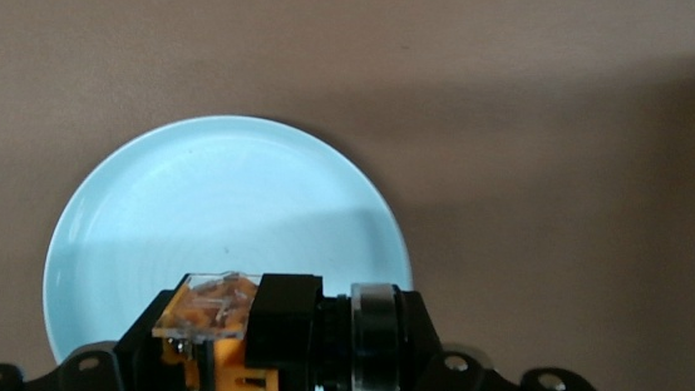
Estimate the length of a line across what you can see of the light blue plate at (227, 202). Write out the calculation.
Actual size ~ 16.6 cm
Edges: (46, 257), (374, 188)
Apparent size = sqrt((374 - 46)**2 + (257 - 188)**2) = 335 px
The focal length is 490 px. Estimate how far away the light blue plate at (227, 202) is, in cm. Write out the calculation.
Distance from the camera = focal length * actual size / apparent size = 490 * 16.6 / 335 = 24.3 cm
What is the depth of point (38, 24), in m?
0.247
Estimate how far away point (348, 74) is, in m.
0.258
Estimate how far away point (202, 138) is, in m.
0.247
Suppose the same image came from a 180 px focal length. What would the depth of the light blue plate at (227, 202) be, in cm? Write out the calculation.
Distance from the camera = focal length * actual size / apparent size = 180 * 16.6 / 335 = 8.9 cm
